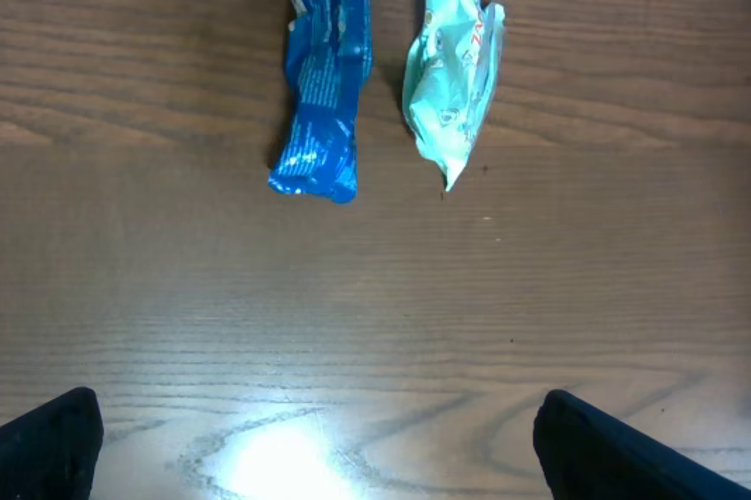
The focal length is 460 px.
Say whether the arm needs to shift left or right to align with the mint-green packet at (457, 47). -> right
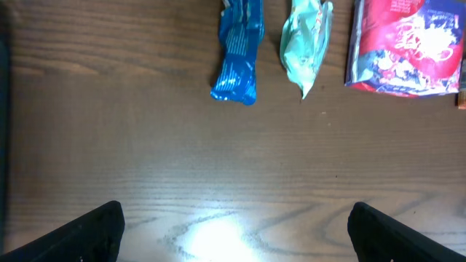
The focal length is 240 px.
Say whether the arm needs to shift left or right to align with the mint-green packet at (308, 24). -> right
